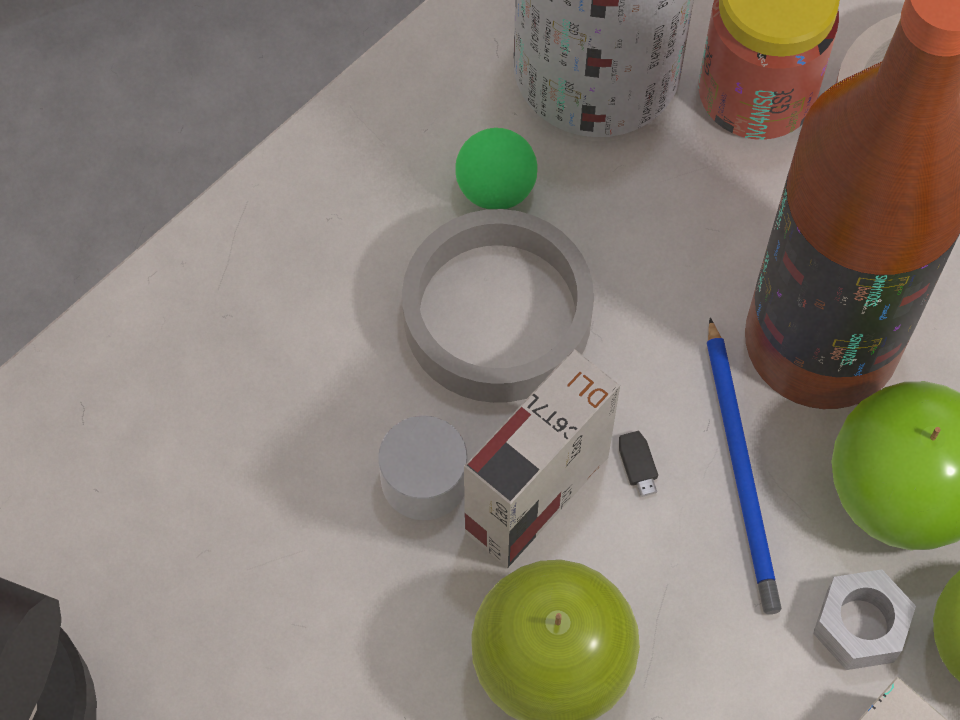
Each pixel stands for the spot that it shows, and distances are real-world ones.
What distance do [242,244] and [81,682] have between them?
0.238m

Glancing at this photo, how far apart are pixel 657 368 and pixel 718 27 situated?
165 mm

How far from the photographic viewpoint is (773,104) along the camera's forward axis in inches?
40.43

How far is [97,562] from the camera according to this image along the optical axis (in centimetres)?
97.8

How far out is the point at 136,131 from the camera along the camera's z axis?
2.142 m

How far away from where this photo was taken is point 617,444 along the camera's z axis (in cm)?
100.1

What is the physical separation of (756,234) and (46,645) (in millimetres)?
407

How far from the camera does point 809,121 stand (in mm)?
851

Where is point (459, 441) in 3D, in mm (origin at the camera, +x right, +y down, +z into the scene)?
(-9, 37, 969)

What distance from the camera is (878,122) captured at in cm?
80.6

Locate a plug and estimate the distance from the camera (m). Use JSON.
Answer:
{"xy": [638, 462], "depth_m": 0.992}

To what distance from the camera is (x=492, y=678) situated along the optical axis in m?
0.907

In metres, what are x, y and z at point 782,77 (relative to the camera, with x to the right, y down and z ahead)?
(0.144, -0.134, 1.004)

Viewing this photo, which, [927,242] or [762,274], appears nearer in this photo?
[927,242]

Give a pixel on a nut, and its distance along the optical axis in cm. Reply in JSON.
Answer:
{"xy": [876, 595], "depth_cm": 95.9}

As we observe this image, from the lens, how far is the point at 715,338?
1.014 m

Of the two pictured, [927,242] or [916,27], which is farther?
[927,242]

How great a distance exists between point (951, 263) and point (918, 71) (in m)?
0.285

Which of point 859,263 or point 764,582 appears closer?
point 859,263
